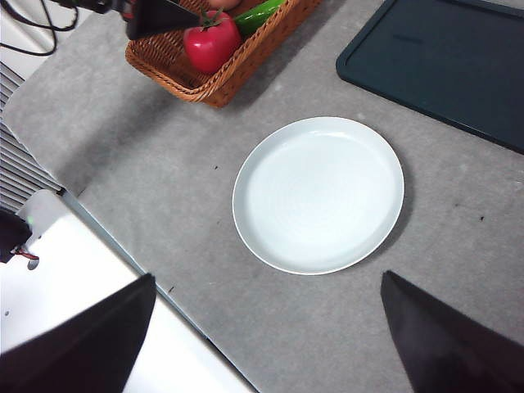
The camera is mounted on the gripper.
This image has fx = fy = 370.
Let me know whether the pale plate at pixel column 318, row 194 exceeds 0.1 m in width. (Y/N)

Y

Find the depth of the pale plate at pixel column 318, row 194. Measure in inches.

That's 16.0 in.

